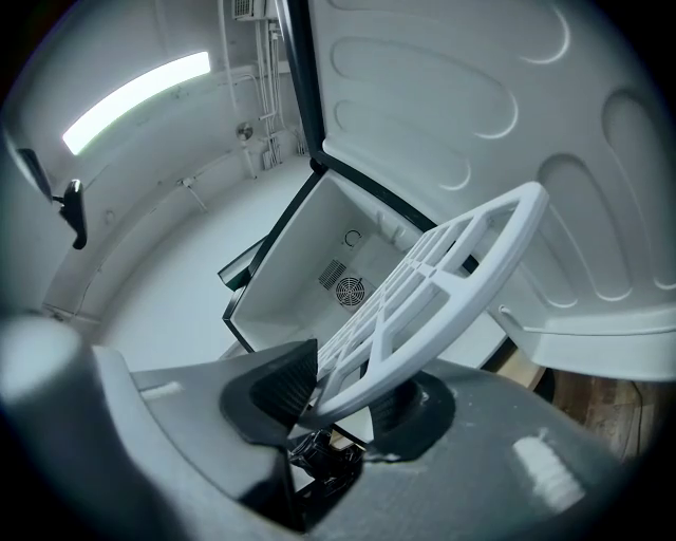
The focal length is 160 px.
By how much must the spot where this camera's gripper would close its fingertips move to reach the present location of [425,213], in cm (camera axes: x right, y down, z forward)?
(9.7, -10.6, 4.2)

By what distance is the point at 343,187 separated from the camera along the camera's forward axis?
25.1 centimetres

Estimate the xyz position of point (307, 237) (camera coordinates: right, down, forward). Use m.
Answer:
(-0.063, -0.059, 0.326)

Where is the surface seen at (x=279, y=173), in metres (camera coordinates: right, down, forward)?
(-0.783, -1.229, 1.897)

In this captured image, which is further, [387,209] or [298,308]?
[298,308]

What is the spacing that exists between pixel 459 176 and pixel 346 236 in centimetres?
35.4

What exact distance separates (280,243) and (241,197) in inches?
76.03

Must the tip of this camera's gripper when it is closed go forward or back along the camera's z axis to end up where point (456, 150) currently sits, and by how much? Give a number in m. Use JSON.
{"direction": "back", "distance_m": 0.024}

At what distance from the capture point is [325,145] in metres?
0.165

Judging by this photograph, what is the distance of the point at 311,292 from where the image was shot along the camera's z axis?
18.82 inches

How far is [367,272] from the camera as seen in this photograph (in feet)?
1.414

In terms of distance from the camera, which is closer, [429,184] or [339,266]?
[429,184]

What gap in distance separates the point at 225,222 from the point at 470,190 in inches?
78.78

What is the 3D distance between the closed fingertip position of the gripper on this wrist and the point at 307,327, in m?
0.399

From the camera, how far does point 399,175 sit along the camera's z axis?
139mm

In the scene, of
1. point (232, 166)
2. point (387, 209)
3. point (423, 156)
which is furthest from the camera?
point (232, 166)

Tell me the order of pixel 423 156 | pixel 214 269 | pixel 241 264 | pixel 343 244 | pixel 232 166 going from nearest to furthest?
pixel 423 156 → pixel 241 264 → pixel 343 244 → pixel 214 269 → pixel 232 166

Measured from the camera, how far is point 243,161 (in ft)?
5.182

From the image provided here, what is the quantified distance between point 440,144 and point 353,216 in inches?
12.77

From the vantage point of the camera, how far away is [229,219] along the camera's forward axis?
60.63 inches

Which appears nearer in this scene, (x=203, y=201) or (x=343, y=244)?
(x=343, y=244)

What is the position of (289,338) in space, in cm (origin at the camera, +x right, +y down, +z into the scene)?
(-12.5, 19.1, 38.5)

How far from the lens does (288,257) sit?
32.3cm

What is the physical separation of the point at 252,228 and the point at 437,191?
1735mm

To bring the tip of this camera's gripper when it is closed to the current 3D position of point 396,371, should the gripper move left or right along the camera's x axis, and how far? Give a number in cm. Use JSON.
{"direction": "right", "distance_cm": 2.9}

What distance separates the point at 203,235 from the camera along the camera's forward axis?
1.429m

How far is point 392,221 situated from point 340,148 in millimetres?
129
